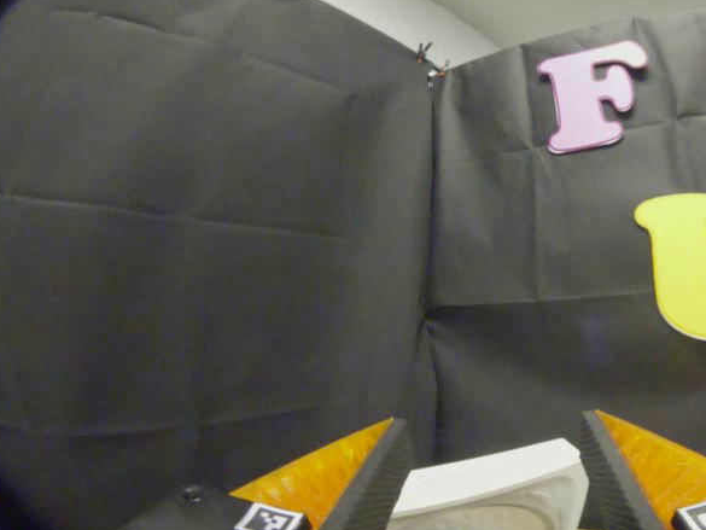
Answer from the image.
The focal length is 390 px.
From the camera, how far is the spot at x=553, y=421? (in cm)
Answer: 66
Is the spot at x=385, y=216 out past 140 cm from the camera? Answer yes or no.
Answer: no
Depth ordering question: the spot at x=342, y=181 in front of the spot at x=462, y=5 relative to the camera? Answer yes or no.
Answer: yes
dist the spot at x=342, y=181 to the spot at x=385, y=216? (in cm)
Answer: 14
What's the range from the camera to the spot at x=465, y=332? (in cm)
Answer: 86
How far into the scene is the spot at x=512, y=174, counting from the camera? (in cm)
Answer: 86
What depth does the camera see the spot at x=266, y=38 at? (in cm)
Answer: 76
